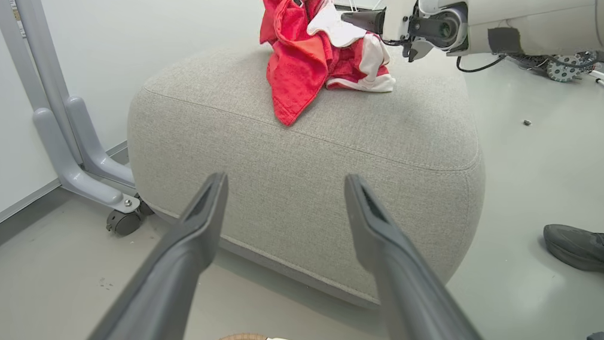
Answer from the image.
[request] Distance from camera to the shoe @ (x=582, y=249) minus distance to the spot at pixel (x=379, y=175): what is it? Reply in plain English.
[reply] The shoe @ (x=582, y=249) is farther by 31.3 cm.
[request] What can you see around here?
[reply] A padded seat, cloth, a robot arm, gripper fingers, a wheeled metal frame and a shoe.
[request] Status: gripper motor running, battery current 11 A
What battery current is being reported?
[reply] 11 A
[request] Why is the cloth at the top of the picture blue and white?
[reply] It isn't blue; it's red and white.
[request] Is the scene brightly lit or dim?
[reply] It's brightly and evenly lit.
